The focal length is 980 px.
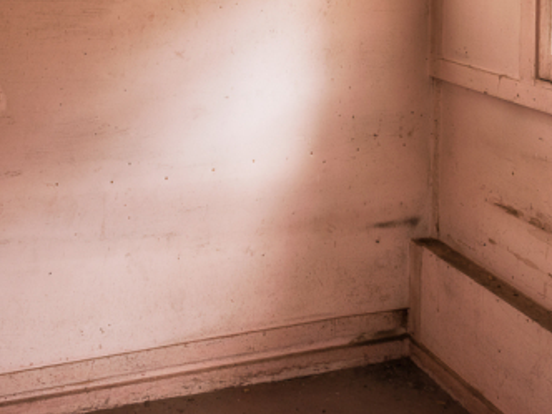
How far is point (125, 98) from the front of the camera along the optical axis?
4.26 meters

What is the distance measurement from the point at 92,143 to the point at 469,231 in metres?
1.71

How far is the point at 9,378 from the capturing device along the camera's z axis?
14.3 feet

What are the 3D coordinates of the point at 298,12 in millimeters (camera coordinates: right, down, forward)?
(100, -868, 4377)

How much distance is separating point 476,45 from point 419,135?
0.64m

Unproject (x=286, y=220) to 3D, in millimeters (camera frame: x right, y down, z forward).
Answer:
(52, 61, 4589)

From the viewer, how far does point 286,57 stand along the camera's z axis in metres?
4.41

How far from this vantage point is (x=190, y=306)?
14.9 feet

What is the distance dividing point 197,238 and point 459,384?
1.35 m

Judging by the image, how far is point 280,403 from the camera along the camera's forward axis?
450cm

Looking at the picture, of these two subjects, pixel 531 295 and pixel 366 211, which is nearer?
pixel 531 295

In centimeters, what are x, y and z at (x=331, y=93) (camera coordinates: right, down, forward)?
(26, -52, 452)

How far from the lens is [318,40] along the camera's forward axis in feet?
14.5

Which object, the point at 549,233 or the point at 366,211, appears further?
the point at 366,211

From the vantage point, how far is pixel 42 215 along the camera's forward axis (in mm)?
4272

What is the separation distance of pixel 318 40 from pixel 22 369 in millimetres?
1919

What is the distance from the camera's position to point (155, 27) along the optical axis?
13.8 feet

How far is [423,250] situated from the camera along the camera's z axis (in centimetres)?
467

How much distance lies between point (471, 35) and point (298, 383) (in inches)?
71.1

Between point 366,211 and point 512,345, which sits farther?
point 366,211

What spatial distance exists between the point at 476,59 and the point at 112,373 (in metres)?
2.12
